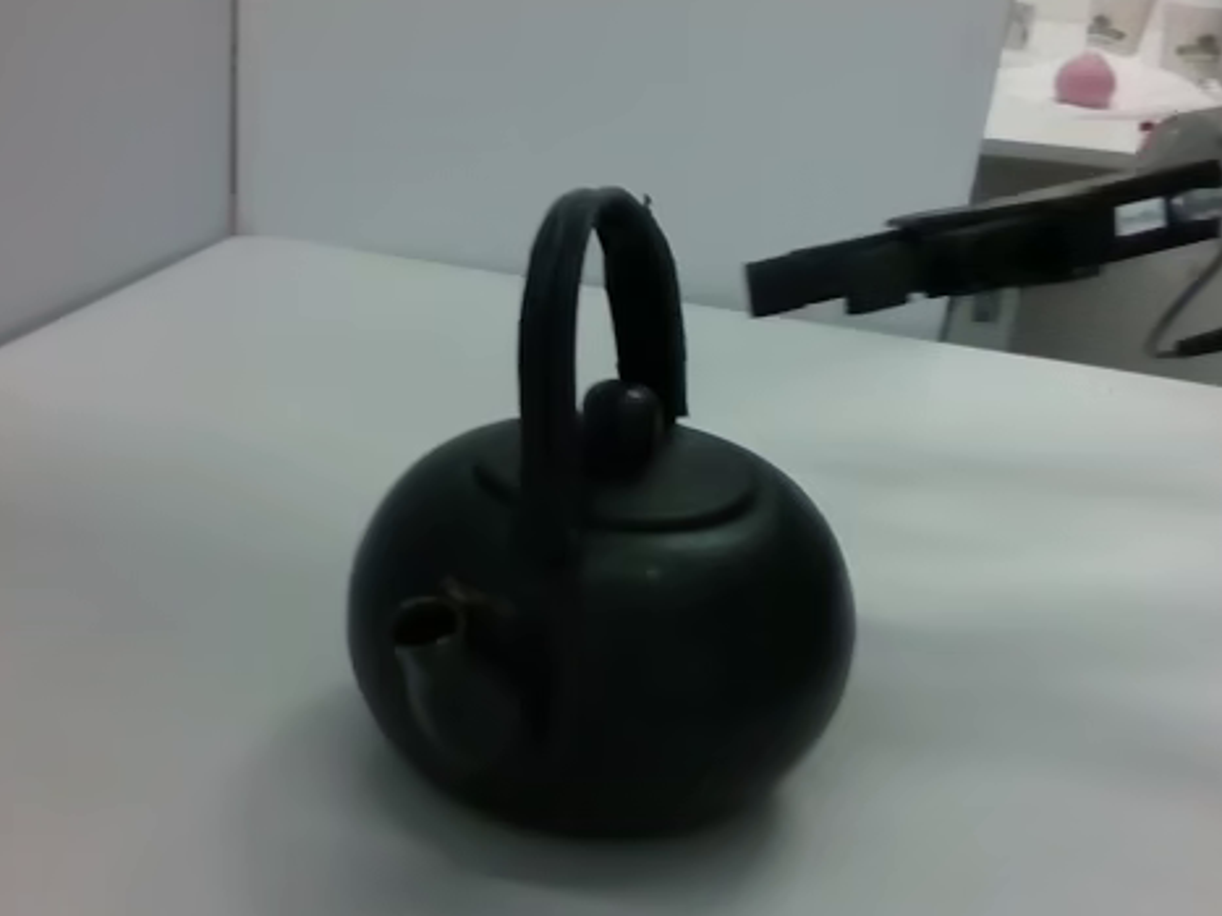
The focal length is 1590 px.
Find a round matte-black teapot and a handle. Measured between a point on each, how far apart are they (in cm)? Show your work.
Round matte-black teapot: pixel (600, 603), depth ≈ 36.7 cm
Handle: pixel (642, 281), depth ≈ 42.7 cm
Gap across the image ≈ 8.5 cm
Depth gap = 42.7 − 36.7 = 6.0 cm
Distance = √(gap across the image² + depth gap²) = √(8.5² + 6.0²) = 10.4 cm
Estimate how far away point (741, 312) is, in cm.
84.9
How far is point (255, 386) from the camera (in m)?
0.694
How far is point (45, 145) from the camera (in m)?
0.717
